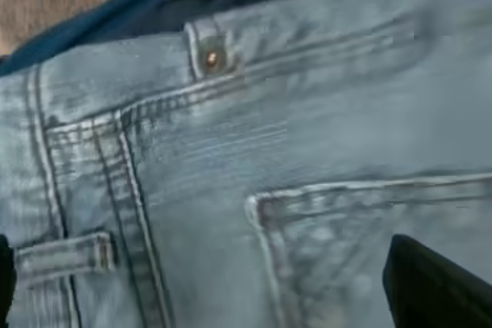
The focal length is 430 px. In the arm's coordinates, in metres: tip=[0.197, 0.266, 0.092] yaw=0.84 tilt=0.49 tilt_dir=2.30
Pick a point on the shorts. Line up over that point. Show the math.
Shorts: at (308, 158)
Spot straight below the gripper: (190, 202)
Offset right in the image ≈ 0.045 m
Offset up in the image ≈ 0.015 m
Image right, in the arm's axes = (cos(yaw), sin(yaw)) = (cos(0.84), sin(0.84)) = (0.667, 0.745)
Image up, in the arm's axes = (-sin(yaw), cos(yaw)) = (-0.745, 0.667)
Move = offset right × image right + offset up × image up = 0.045 × (0.667, 0.745) + 0.015 × (-0.745, 0.667) = (0.019, 0.044) m
Goal = tip + move = (0.197, 0.266) + (0.019, 0.044) = (0.216, 0.310) m
Distance to move = √(0.019² + 0.044²) = 0.048 m
Already lined up (within 0.02 m)? 0.048 ≥ 0.02, so no
